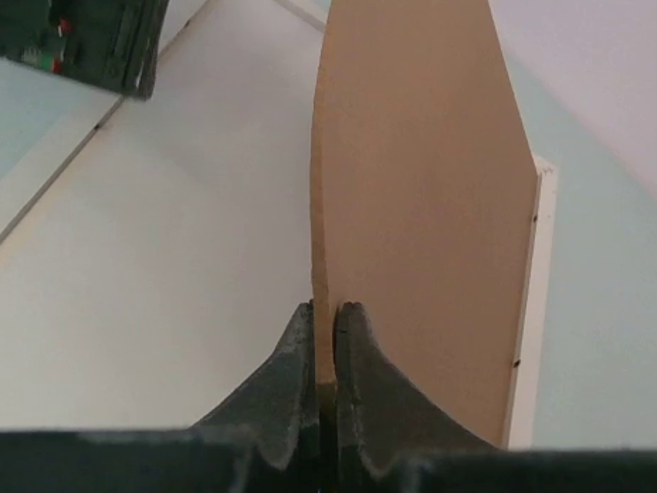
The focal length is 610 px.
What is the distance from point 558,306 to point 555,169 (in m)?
0.128

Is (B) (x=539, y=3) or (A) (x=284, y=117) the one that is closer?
(A) (x=284, y=117)

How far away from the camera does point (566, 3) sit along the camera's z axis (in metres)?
0.593

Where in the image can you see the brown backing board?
(416, 162)

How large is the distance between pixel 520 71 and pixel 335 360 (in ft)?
2.001

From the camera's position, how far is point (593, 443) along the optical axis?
1.445ft

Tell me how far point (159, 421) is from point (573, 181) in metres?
0.454

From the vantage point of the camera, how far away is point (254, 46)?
465mm

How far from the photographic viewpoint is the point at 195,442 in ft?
0.111

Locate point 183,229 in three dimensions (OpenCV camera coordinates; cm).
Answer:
(-8.6, -1.0, 36.7)

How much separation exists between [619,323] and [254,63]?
37.0 cm

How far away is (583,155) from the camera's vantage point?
62.1 centimetres

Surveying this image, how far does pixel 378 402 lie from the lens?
8.8cm

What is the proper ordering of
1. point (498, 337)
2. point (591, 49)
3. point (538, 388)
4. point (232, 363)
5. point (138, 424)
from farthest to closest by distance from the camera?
point (591, 49) > point (538, 388) > point (498, 337) > point (232, 363) > point (138, 424)

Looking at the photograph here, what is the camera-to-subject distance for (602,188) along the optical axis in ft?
1.992

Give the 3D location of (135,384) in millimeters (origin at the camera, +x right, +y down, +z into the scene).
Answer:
(-99, 71, 314)

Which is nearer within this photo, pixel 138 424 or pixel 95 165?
pixel 138 424

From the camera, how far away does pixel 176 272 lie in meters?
0.352
